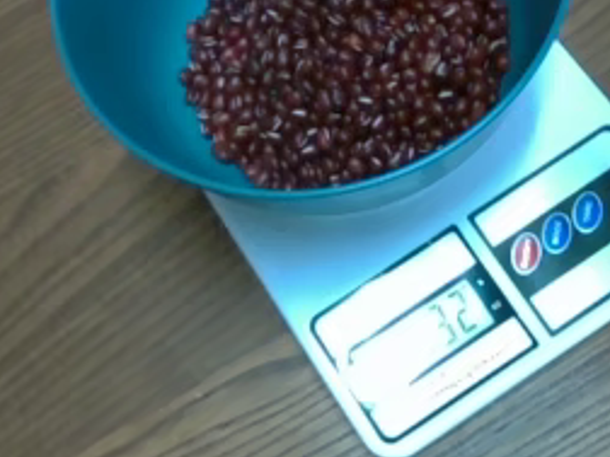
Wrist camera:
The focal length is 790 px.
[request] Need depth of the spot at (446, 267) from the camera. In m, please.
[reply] The camera is 0.296 metres from the spot at (446, 267).
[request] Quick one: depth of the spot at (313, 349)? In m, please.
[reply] The camera is 0.297 metres from the spot at (313, 349).
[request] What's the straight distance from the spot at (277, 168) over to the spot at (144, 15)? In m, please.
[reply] They're about 0.078 metres apart.
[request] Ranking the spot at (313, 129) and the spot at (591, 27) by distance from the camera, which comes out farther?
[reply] My answer is the spot at (591, 27).
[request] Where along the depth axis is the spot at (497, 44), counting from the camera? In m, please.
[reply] That's 0.283 metres.
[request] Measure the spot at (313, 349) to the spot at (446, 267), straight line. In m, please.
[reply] Somewhere around 0.059 metres.
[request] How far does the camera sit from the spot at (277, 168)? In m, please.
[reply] 0.292 metres, roughly.
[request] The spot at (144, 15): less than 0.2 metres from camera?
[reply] no
